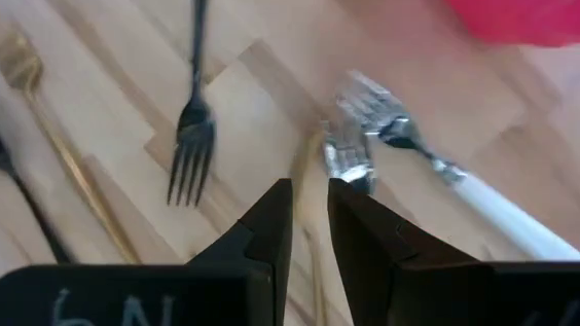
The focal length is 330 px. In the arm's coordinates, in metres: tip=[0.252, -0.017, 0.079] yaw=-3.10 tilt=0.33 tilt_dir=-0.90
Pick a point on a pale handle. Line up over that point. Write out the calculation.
Pale handle: pixel (514, 220)
Going straight down, the gripper lands at: (334, 154)
Error right in the picture ~ 0.099 m
Error up in the picture ~ -0.033 m
Picture right, in the arm's axes = (cos(yaw), sin(yaw)) = (cos(-3.10), sin(-3.10)) = (-0.999, -0.042)
Picture up, in the arm's axes = (-sin(yaw), cos(yaw)) = (0.042, -0.999)
Move = error right * picture right + error up * picture up = 0.099 * (-0.999, -0.042) + (-0.033) * (0.042, -0.999) = (-0.100, 0.029) m
Target = tip + move = (0.252, -0.017) + (-0.100, 0.029) = (0.152, 0.012) m
Length of the move = sqrt((-0.100)**2 + 0.029**2) = 0.104 m
Lined up to begin with (within 0.02 m)? 0.104 >= 0.02, so no
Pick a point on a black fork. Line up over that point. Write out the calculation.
Black fork: pixel (193, 132)
Going straight down, the gripper lands at: (334, 154)
Error right in the picture ~ -0.086 m
Error up in the picture ~ 0.012 m
Picture right, in the arm's axes = (cos(yaw), sin(yaw)) = (cos(-3.10), sin(-3.10)) = (-0.999, -0.042)
Picture up, in the arm's axes = (-sin(yaw), cos(yaw)) = (0.042, -0.999)
Move = error right * picture right + error up * picture up = -0.086 * (-0.999, -0.042) + 0.012 * (0.042, -0.999) = (0.086, -0.008) m
Target = tip + move = (0.252, -0.017) + (0.086, -0.008) = (0.338, -0.025) m
Length of the move = sqrt(0.086**2 + (-0.008)**2) = 0.086 m
Lined up to begin with (within 0.02 m)? 0.086 >= 0.02, so no
